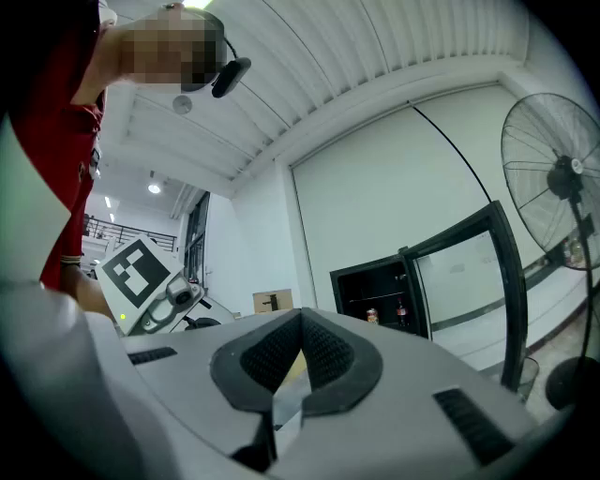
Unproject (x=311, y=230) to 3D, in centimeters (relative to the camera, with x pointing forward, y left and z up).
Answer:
(158.8, -11.5, 9.1)

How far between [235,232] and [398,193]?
219.7 cm

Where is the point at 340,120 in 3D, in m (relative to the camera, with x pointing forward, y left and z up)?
(1.444, -0.492, 1.476)

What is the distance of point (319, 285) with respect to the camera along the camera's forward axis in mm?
1400

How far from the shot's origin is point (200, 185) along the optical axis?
1996 mm

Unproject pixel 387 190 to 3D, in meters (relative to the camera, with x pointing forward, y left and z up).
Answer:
(1.183, -0.812, 0.447)

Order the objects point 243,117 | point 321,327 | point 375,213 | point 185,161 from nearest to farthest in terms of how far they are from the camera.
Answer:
point 321,327
point 375,213
point 243,117
point 185,161

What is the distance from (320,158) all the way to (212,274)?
2664 mm

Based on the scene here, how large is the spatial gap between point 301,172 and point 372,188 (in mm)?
1023

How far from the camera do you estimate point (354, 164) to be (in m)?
1.429

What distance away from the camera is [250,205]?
6.668 ft

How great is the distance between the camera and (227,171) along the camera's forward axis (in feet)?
7.300

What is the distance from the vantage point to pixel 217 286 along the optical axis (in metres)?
2.175

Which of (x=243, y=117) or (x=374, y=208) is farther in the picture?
(x=243, y=117)

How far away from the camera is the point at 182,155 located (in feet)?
5.282

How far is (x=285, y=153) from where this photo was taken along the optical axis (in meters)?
1.833

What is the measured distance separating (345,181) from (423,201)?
2.630ft

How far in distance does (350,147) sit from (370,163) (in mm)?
383

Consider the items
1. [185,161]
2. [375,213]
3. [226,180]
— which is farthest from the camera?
[226,180]

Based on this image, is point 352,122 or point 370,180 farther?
point 352,122

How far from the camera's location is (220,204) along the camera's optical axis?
108.21 inches

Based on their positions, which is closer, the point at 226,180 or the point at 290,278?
the point at 290,278

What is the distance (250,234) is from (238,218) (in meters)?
0.504
